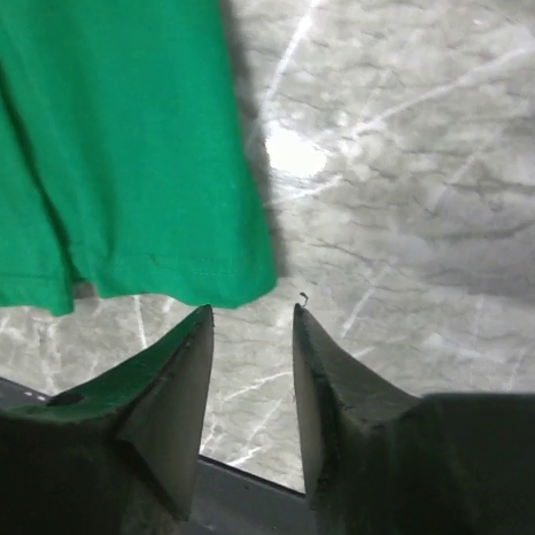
- Do we move right or left to line up with the green cloth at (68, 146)?
= left
- how far till the fingertips are even with the green cloth
Measure in mm. Digits only.
= 92
